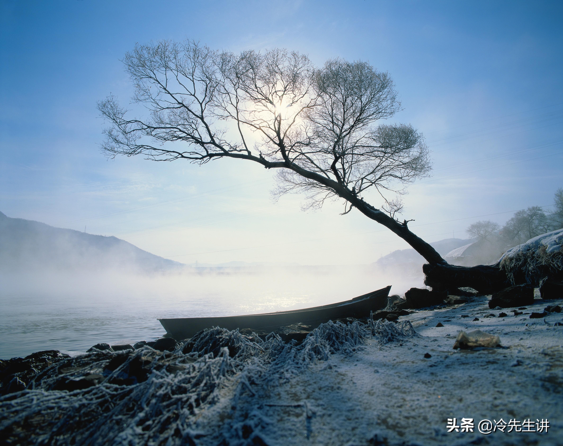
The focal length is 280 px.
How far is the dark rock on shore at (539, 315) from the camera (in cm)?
356.1
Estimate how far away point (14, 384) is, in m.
2.949
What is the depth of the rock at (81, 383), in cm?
202.0
